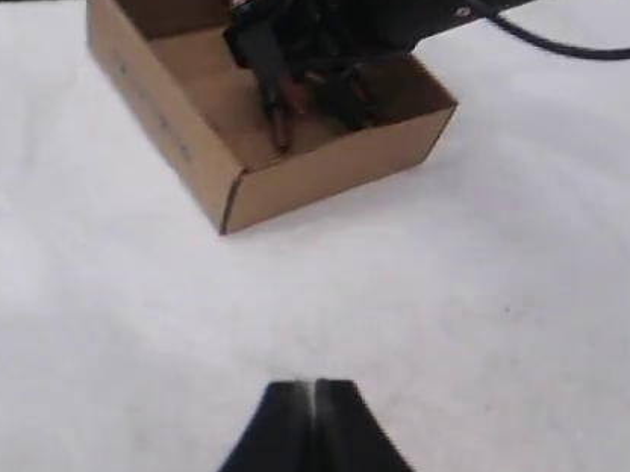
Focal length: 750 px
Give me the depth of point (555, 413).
14.3 in
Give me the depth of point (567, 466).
13.7 in
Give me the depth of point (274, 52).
14.9 in
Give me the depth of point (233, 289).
14.1 in
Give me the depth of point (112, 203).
14.6 in
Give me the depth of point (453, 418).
13.7 in
